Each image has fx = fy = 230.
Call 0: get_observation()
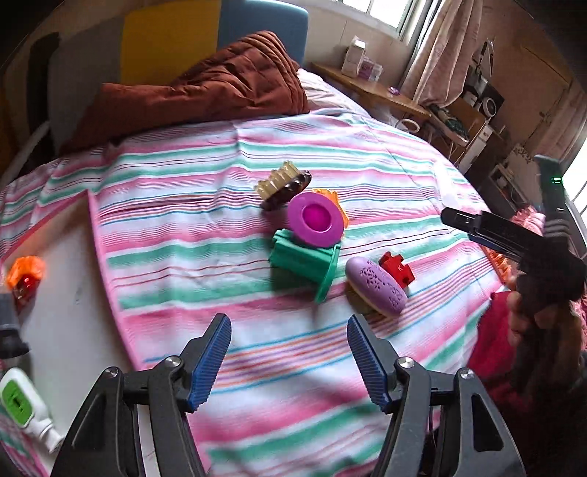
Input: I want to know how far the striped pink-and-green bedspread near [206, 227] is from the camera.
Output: around 221 mm
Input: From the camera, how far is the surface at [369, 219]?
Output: around 286 mm
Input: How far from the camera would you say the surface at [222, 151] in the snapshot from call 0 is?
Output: around 296 mm
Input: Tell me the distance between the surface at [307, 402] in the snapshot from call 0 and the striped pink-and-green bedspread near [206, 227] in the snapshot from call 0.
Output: around 189 mm
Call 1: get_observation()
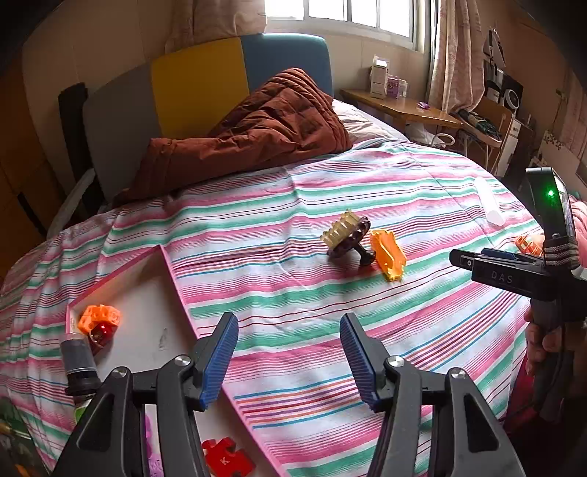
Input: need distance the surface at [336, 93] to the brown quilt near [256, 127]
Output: around 969 mm
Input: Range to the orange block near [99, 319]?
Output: around 195 mm
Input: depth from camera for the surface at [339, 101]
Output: around 711 mm
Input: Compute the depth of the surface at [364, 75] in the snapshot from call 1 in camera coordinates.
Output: around 972 mm
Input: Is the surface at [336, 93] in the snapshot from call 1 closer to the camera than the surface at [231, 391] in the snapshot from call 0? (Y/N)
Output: N
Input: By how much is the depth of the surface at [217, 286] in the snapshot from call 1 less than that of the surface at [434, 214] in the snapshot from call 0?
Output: 84 mm
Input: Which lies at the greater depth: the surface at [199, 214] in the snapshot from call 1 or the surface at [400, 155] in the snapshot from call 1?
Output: the surface at [400, 155] in the snapshot from call 1
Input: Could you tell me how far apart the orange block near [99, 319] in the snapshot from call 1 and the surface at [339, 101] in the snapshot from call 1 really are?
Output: around 954 mm
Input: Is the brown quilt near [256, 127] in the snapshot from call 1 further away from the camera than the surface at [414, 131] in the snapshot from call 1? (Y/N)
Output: N
